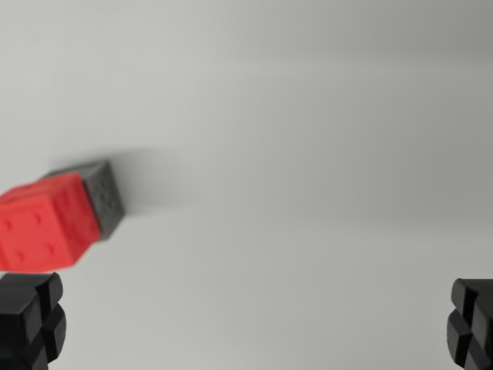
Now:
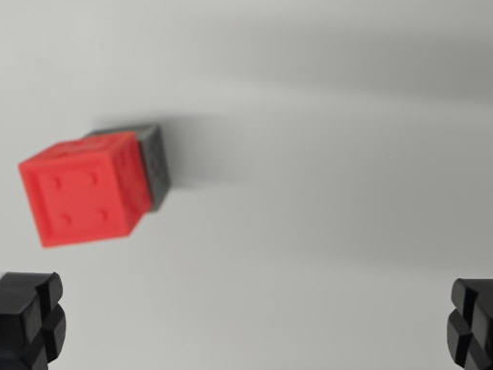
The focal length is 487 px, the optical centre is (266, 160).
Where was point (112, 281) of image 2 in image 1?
[84, 303]
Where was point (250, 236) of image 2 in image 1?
[202, 252]
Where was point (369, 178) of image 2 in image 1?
[303, 190]
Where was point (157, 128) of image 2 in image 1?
[106, 163]
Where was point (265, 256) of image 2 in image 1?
[218, 269]
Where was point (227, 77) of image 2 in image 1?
[163, 113]
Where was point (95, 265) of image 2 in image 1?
[67, 290]
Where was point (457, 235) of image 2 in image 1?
[389, 234]
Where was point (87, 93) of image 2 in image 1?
[41, 138]
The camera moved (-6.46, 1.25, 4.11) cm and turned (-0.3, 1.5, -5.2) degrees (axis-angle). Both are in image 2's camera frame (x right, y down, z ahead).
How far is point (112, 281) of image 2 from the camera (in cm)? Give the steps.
Match in image 1: (84, 303)
Lens distortion: small
With the camera's turn undone = (84, 303) rotated by (0.3, -1.5, 5.2) degrees = (57, 284)
Disparity in x = 57 − 112 = -55 px
Pixels from centre = 57 − 266 = -209 px
Depth = (focal length × move right − pixels from centre × move ahead) / disparity = (487 × (-6.46) − (-209) × 4.11) / (-55) = (-3146.02 − (-858.99)) / (-55) = -2287.03 / (-55) = 41.6 cm
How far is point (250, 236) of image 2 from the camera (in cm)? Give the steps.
Match in image 1: (202, 252)
Lens distortion: small
With the camera's turn undone = (202, 252) rotated by (0.3, -1.5, 5.2) degrees = (181, 243)
Disparity in x = 181 − 250 = -69 px
Pixels from centre = 181 − 266 = -85 px
Depth = (focal length × move right − pixels from centre × move ahead) / disparity = (487 × (-6.46) − (-85) × 4.11) / (-69) = (-3146.02 − (-349.35)) / (-69) = -2796.67 / (-69) = 40.5 cm
